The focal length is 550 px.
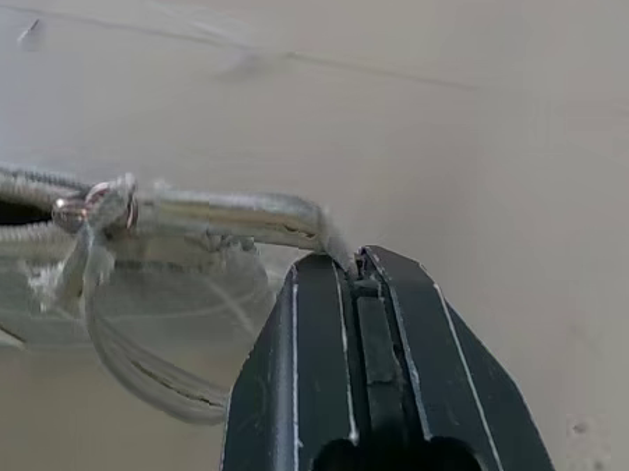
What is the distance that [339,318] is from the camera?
71 millimetres

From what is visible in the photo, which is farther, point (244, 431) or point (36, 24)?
point (36, 24)

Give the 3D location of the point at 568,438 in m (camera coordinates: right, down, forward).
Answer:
(0.088, 0.070, 0.197)

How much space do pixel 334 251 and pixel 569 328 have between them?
0.163m

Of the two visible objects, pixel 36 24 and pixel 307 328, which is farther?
pixel 36 24

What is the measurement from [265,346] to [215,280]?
4.0 cm

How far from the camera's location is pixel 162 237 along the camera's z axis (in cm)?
9.2

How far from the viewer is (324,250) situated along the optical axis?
0.088m

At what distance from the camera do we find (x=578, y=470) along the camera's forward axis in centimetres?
19.1

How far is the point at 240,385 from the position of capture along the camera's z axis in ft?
0.212

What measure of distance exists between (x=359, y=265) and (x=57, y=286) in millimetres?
51

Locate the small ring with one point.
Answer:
(96, 208)

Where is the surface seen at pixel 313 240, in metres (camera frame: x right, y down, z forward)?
(0.000, 0.001, 0.088)

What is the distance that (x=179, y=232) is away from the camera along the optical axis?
9.0 centimetres

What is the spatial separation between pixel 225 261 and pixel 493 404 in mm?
55

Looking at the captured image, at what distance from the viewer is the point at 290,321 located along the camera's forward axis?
71 millimetres

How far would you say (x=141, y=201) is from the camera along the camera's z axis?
8.7 centimetres
